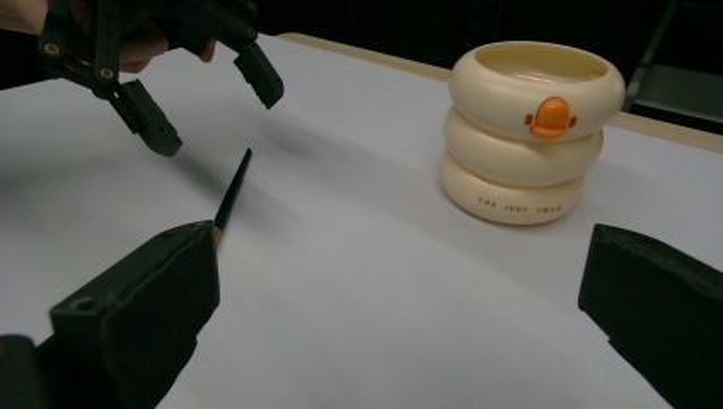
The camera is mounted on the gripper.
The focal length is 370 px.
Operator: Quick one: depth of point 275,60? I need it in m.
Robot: 0.539 m
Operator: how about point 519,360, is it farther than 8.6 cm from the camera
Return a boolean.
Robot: true
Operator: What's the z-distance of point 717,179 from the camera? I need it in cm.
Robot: 29.0 cm
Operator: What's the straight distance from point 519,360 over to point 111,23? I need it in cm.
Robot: 27.3 cm
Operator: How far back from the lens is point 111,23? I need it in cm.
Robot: 19.6 cm
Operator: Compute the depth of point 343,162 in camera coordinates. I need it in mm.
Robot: 322 mm
